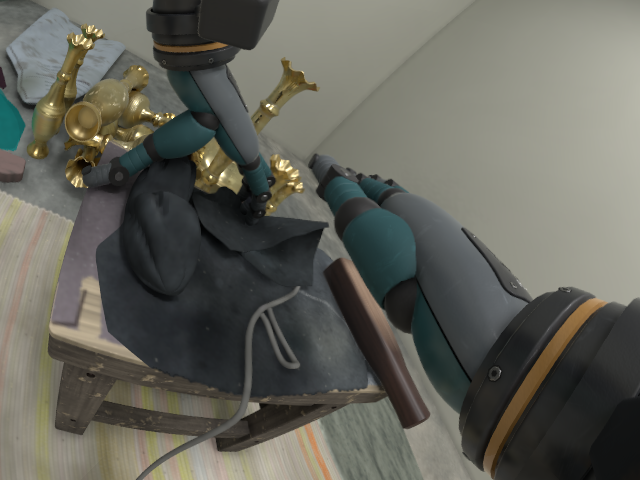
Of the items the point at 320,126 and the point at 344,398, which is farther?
the point at 320,126

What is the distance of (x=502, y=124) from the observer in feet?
3.837

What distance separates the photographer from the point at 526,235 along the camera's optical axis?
98.3 centimetres

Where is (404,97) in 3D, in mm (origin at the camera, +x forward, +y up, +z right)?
(1640, 857, 508)

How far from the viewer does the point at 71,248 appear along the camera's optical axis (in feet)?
0.457

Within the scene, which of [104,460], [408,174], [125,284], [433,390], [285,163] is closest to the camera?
[125,284]

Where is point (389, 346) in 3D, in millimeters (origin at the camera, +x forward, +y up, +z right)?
(288, -108, 70)

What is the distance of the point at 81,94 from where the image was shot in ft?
2.097

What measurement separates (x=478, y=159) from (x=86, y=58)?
1.709 meters

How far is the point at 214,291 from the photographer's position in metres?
0.213

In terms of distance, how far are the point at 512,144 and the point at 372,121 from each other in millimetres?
888

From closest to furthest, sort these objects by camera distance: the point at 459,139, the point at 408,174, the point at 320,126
the point at 459,139
the point at 408,174
the point at 320,126

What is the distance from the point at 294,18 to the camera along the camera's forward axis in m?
1.351

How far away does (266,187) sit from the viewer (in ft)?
0.882

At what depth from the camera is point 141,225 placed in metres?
0.161

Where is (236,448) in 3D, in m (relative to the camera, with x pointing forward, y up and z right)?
(0.377, -0.319, -0.128)

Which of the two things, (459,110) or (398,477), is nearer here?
(398,477)

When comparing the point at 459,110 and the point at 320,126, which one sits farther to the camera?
the point at 320,126

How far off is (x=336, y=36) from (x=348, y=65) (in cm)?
21.2

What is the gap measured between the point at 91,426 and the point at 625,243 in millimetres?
1475

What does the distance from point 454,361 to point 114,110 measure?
663 millimetres

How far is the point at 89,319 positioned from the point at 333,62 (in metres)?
1.877

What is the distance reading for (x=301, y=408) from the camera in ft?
1.017
